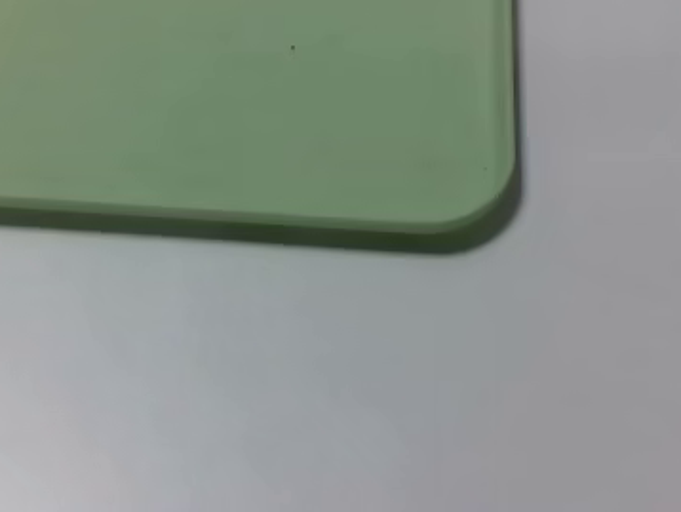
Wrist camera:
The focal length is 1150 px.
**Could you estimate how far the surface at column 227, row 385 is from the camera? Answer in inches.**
15.4 inches

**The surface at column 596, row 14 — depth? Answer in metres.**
0.480 metres

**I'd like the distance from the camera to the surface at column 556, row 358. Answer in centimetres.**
40.0 centimetres

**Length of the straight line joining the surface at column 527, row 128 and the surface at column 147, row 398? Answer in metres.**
0.179 metres

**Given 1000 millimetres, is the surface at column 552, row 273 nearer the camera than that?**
yes

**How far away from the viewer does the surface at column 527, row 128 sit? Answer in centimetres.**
45.0 centimetres

